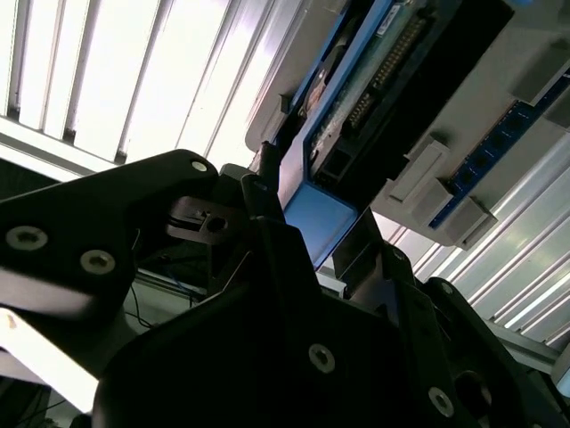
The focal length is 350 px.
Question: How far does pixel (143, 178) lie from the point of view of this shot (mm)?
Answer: 92

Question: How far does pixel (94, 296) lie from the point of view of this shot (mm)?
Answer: 61

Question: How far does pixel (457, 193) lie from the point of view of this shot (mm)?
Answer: 261

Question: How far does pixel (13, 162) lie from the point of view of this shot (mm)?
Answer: 276

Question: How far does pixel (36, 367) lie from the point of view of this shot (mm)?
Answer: 65

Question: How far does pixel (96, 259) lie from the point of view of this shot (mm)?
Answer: 66

